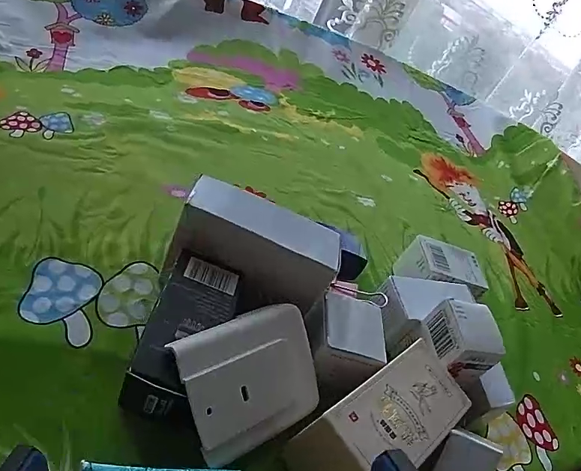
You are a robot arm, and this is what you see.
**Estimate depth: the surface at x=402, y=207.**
18.5 in.

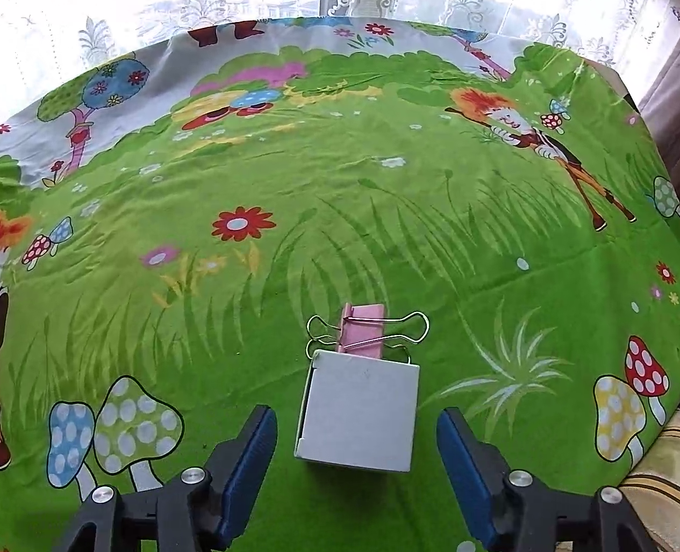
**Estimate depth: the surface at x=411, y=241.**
8.1 in.

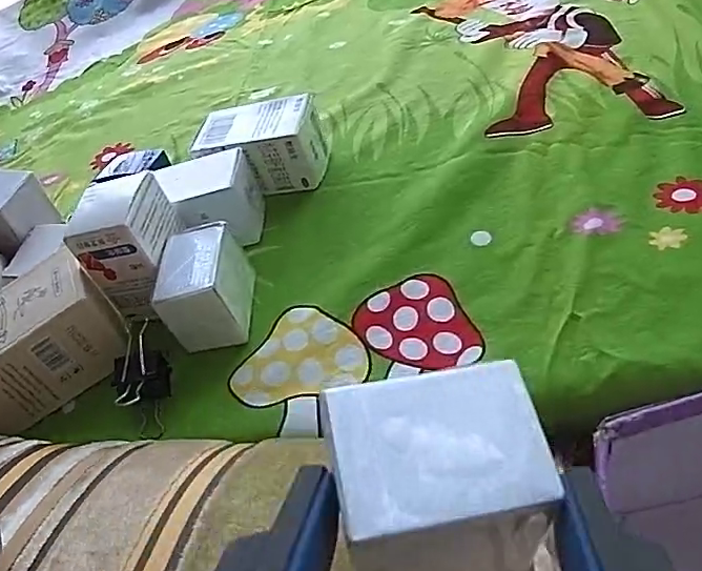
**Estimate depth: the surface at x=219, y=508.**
7.4 in.

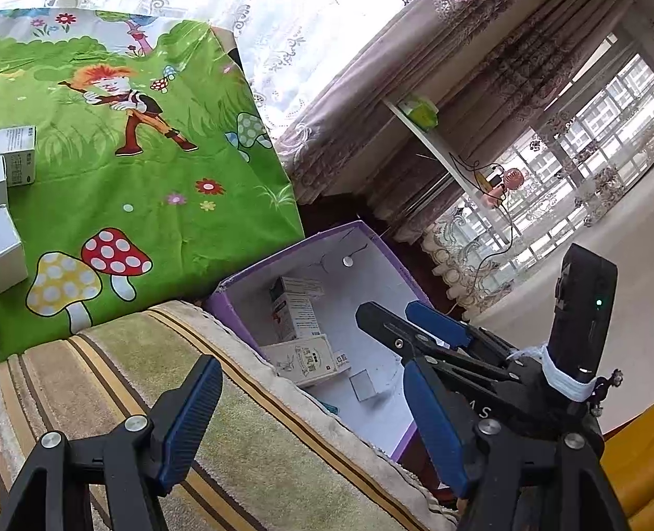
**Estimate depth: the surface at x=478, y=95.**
53.3 in.

